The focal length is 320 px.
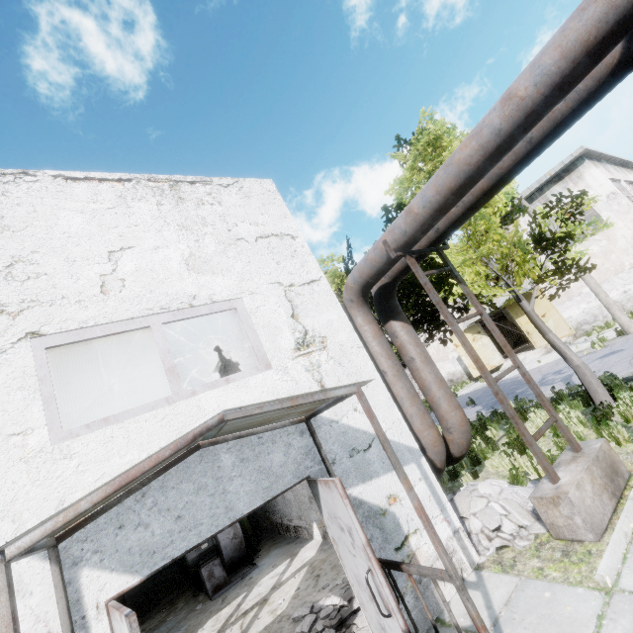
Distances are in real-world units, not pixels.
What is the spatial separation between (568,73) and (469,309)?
998 centimetres

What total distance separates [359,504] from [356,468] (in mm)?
465

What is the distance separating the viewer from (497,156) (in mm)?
4230

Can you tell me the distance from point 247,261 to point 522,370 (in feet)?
17.2

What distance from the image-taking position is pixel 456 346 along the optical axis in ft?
88.3

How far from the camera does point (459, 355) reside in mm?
29312

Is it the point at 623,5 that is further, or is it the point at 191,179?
the point at 191,179

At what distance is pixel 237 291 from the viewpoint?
5.30m

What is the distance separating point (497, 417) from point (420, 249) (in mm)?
8370

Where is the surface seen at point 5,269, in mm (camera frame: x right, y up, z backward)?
(-3914, 591, -3982)

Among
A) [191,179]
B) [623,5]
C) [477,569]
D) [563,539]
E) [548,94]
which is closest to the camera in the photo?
[623,5]

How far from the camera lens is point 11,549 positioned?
1.88 metres

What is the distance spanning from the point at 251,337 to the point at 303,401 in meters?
2.15

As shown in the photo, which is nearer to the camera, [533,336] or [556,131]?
[556,131]

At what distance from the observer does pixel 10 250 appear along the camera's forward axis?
4113 mm

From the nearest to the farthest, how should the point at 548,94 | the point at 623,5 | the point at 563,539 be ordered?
1. the point at 623,5
2. the point at 548,94
3. the point at 563,539

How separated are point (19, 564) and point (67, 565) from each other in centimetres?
38

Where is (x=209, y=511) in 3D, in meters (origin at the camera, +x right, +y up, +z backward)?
(-1.24, -2.26, -3.67)

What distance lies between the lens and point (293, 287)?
5.87 metres

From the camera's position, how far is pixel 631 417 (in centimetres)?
659

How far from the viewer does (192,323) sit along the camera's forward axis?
9391 mm

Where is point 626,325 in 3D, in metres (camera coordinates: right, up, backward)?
(14.59, -0.44, -14.89)

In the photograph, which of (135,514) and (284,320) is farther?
(284,320)
